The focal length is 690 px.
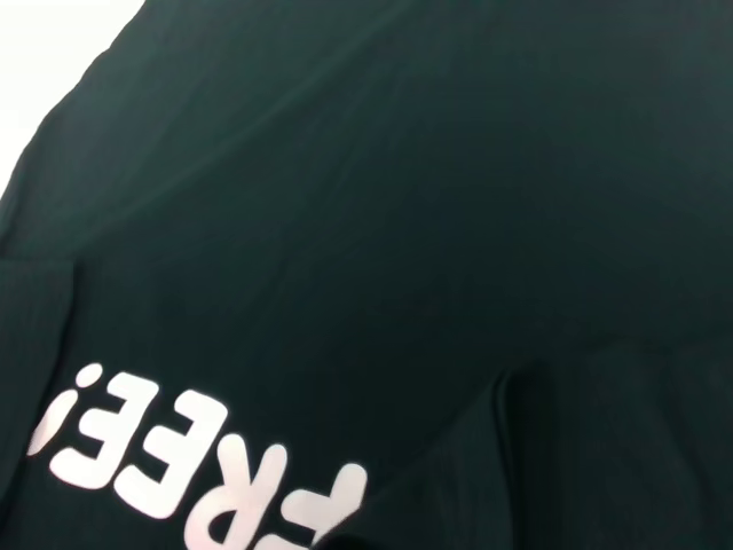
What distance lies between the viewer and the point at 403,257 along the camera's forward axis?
1.063ft

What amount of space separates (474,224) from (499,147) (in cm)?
4.9

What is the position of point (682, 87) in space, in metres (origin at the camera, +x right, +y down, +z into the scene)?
(0.147, -0.091, 0.334)

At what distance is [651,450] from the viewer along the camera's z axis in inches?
9.53

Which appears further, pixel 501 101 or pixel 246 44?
pixel 246 44

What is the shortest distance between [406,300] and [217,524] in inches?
4.73

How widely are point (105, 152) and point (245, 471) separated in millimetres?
253

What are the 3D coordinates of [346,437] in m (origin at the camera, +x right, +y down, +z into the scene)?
(-0.011, 0.064, 0.279)

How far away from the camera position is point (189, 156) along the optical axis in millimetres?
416

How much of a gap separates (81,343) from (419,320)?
6.91 inches

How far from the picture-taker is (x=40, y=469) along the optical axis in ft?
1.03

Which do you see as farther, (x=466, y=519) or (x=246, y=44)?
(x=246, y=44)

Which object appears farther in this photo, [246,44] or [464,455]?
[246,44]

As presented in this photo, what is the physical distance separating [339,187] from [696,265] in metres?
0.17

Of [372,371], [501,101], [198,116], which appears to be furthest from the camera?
[198,116]

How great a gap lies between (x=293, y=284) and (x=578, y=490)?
6.28 inches

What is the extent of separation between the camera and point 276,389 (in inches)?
11.90

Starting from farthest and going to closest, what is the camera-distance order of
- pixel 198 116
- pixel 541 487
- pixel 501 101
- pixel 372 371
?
pixel 198 116, pixel 501 101, pixel 372 371, pixel 541 487

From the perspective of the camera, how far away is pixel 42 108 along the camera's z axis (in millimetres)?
503

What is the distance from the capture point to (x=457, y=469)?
0.847 ft

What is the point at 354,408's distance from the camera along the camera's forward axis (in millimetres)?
285

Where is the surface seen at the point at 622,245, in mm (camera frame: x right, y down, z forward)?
(105, -13, 293)

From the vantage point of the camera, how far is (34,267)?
0.40m
